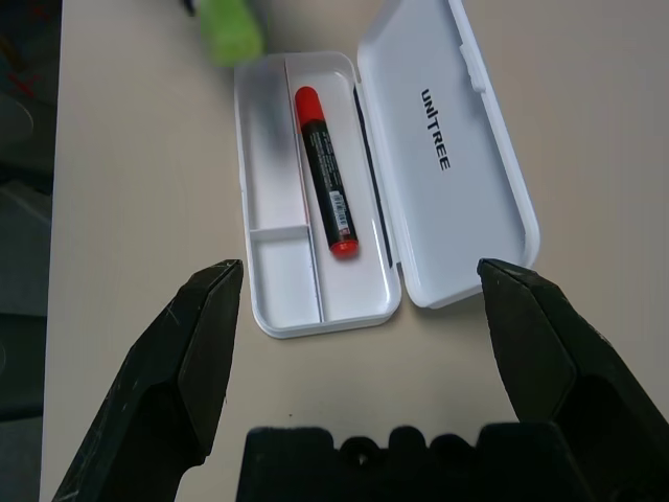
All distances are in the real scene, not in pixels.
The vector from point (178, 84) to point (304, 417) has a length of 0.238 meters.
The vector from point (151, 107) to point (177, 314) has a length of 0.239 meters.
The vector from point (162, 55) to point (217, 477) has a length of 0.280 meters.
From the camera's viewpoint, the farther of point (217, 477) and point (162, 55) is point (162, 55).
In this image, the depth of point (304, 417) is roughly 0.225 meters.
The camera is separated from point (151, 107) by 0.282 meters.
Comparing point (178, 84) and point (177, 314), the more distant object is point (178, 84).
Point (152, 336) has a depth from the camera of 0.084 meters.
